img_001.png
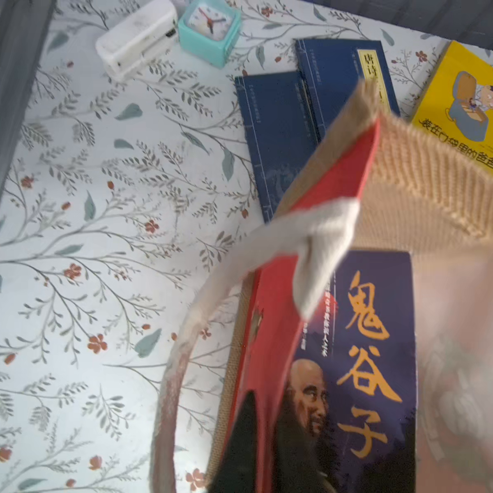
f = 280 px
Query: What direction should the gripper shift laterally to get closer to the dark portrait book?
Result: right
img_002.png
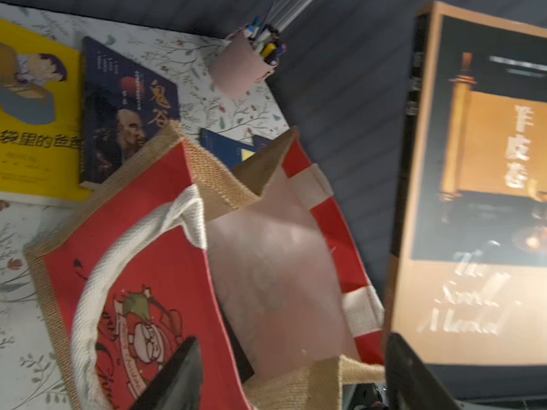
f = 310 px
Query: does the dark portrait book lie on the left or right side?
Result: left
